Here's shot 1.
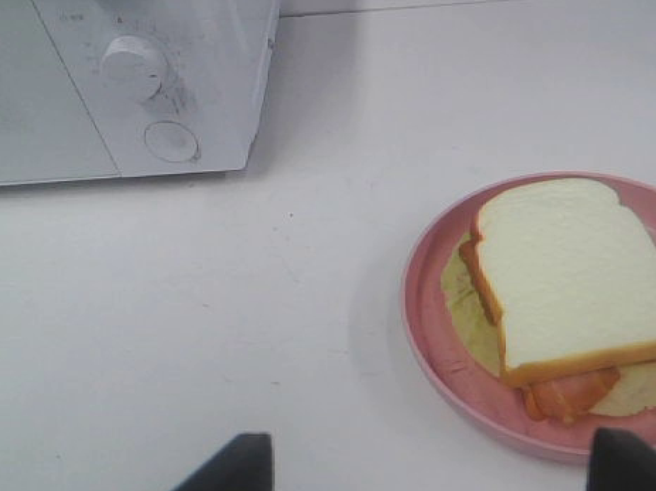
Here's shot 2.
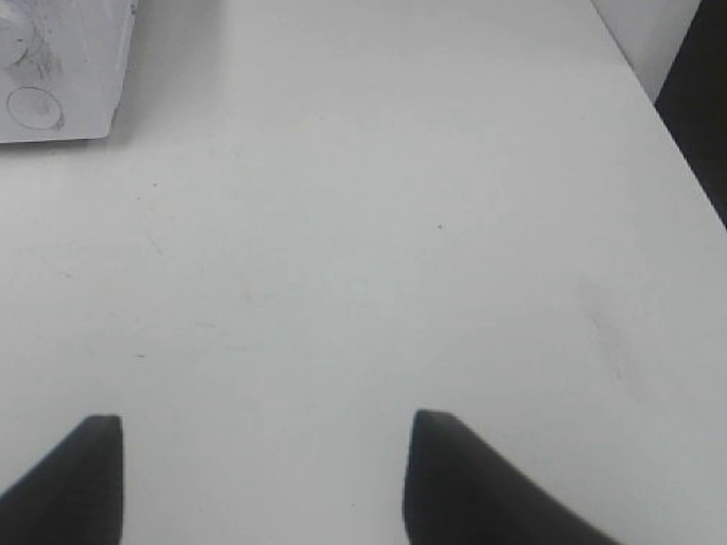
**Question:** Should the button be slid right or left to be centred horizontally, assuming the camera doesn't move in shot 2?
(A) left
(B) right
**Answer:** (B) right

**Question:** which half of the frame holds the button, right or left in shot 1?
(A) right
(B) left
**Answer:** (B) left

